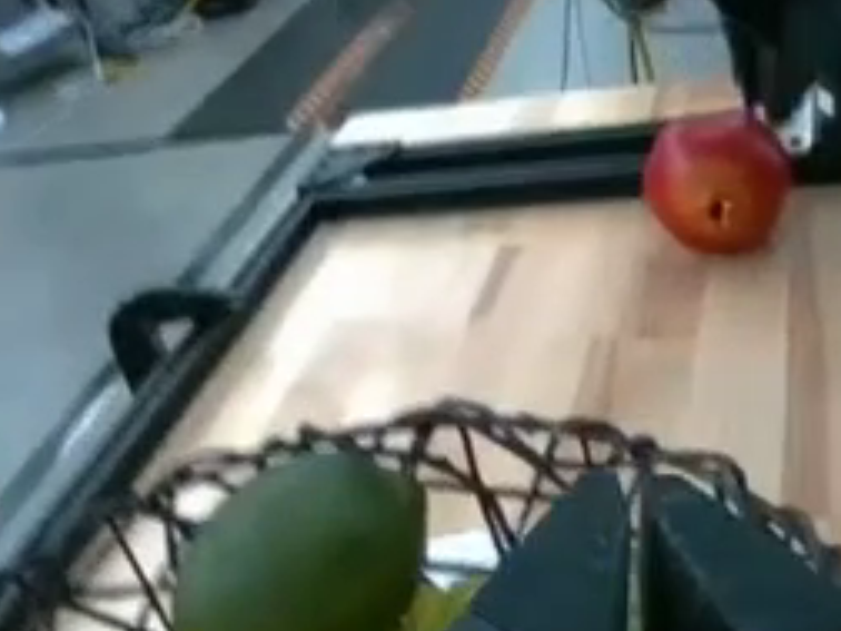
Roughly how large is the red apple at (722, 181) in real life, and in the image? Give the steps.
Real size: about 7.8 cm
Edge pixels: (645, 181), (792, 181)
Size in the image = 792 - 645 = 147 px
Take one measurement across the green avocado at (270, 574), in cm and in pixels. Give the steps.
Real size: about 6.9 cm
Edge pixels: (178, 574), (415, 574)
Size in the image = 415 - 178 = 237 px
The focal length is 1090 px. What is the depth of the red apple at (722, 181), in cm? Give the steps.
Distance = focal length * real size / size in the image = 1090 * 7.8 / 147 = 57.8 cm
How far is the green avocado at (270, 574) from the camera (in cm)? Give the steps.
Distance = focal length * real size / size in the image = 1090 * 6.9 / 237 = 31.7 cm
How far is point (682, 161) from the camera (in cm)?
57.3
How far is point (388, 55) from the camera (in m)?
3.534
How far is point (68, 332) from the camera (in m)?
2.532
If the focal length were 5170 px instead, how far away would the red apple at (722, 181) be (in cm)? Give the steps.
Distance = focal length * real size / size in the image = 5170 * 7.8 / 147 = 274.3 cm
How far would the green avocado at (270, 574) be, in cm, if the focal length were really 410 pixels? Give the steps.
Distance = focal length * real size / size in the image = 410 * 6.9 / 237 = 11.9 cm
